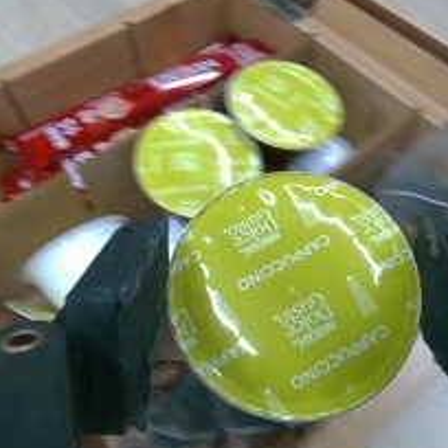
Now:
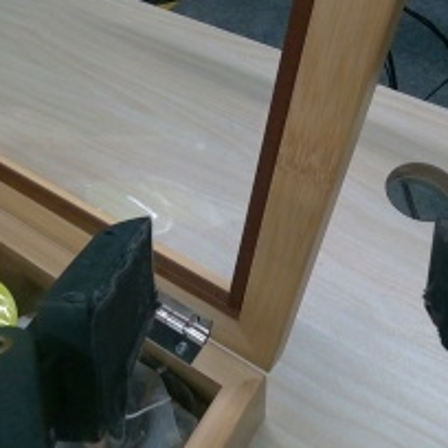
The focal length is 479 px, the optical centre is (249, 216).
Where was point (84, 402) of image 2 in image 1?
on the gripper
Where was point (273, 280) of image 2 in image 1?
out of view
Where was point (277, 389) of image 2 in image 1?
out of view
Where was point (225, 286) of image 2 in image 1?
out of view
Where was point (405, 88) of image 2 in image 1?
out of view
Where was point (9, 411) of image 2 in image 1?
on the gripper
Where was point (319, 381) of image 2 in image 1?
out of view
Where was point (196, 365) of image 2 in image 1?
out of view
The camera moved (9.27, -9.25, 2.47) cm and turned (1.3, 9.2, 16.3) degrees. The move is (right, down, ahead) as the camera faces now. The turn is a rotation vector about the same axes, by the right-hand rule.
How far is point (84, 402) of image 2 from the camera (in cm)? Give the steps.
Same point in image 1: it moves with the camera, so can't triangulate
Estimated depth ≈ 6.9 cm
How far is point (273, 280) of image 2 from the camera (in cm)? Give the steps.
Same point in image 1: out of view, so can't triangulate
Estimated depth ≈ 16.1 cm
